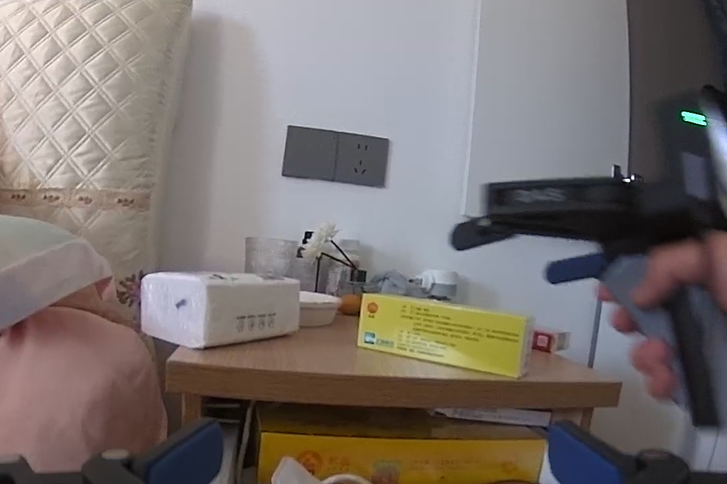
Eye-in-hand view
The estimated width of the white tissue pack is 2.4 in.
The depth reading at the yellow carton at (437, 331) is 17.8 in.
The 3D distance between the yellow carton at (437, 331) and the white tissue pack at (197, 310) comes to 8.3 in.
